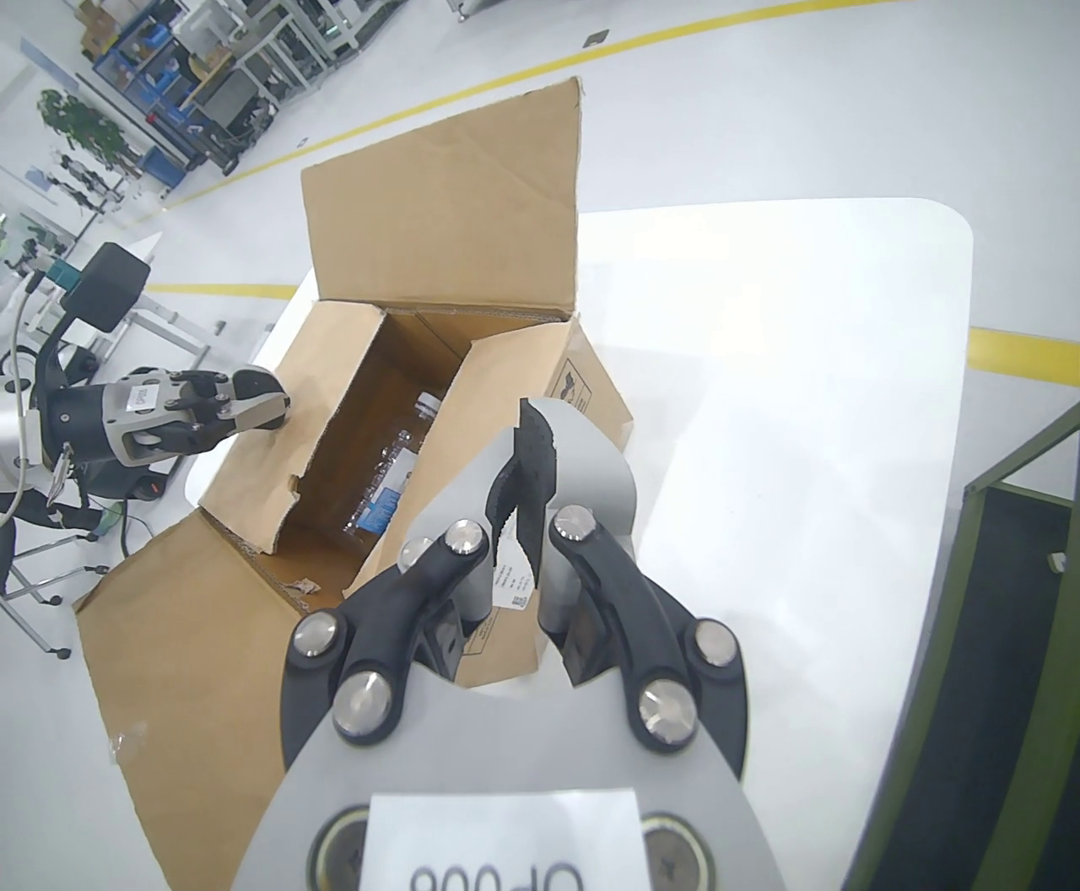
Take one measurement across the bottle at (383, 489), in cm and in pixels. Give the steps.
Actual span ≈ 17.6 cm
Endpoints: (356, 546), (431, 394)
Apparent span = √((431 − 356)² + (546 − 394)²) = 169 px
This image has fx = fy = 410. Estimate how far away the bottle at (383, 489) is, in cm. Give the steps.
Distance from the camera = focal length × actual span / apparent span = 410 × 17.6 / 169 = 42.7 cm
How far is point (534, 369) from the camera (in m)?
0.252
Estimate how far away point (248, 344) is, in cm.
223.3
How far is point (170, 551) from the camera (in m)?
0.318
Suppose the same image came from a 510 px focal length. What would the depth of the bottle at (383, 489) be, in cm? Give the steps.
Distance from the camera = focal length × actual span / apparent span = 510 × 17.6 / 169 = 53.1 cm
